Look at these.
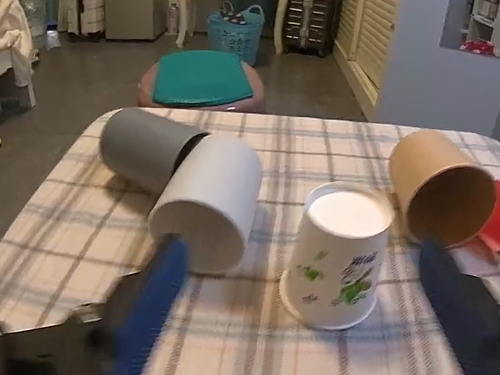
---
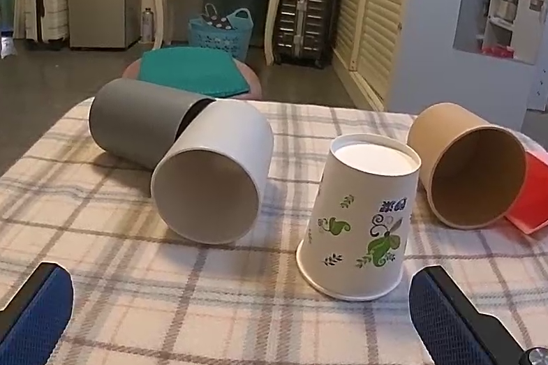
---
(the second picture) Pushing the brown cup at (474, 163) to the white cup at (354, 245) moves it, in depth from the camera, closer
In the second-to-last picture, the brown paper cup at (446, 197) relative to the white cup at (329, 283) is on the right.
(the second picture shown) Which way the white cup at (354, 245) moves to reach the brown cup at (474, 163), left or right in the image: right.
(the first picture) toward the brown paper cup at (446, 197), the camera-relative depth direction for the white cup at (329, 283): farther
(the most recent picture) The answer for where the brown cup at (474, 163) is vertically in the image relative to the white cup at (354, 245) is up.
